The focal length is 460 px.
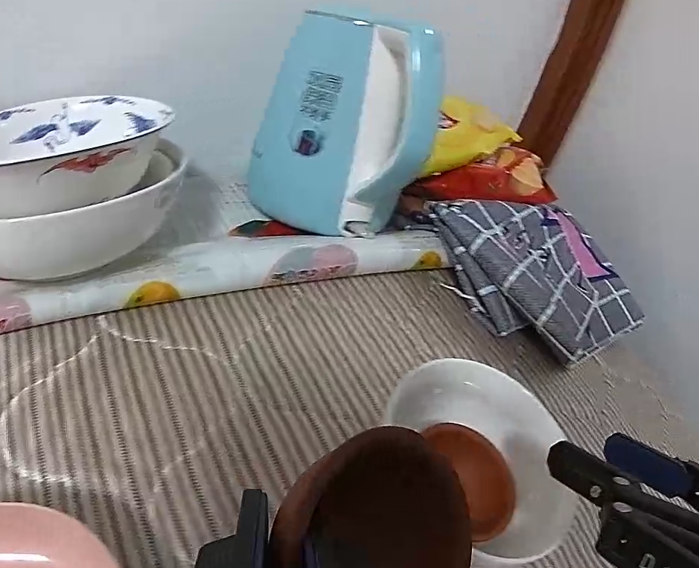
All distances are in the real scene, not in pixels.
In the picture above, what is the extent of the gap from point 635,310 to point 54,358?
59.5cm

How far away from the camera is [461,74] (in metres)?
0.577

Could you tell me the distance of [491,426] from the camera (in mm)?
264

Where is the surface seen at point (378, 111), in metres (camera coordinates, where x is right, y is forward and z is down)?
(0.027, 0.352, -0.140)

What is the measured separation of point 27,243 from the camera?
0.215m

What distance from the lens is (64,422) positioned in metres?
0.208

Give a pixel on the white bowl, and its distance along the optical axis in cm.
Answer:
[474,391], 26.4 cm

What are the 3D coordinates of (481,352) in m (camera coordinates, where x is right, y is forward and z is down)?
(0.113, 0.376, 0.054)

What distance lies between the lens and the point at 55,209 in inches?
8.99

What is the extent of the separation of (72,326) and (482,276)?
1.101 ft

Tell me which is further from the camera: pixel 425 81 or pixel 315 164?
pixel 315 164

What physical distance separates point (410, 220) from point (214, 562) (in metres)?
0.428

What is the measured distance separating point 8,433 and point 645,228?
764 mm

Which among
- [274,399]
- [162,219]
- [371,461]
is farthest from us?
[162,219]

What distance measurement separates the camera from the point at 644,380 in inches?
18.28

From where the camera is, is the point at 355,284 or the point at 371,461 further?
the point at 355,284

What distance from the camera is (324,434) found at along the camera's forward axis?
26.1 centimetres

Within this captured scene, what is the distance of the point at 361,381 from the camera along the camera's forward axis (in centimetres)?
30.3
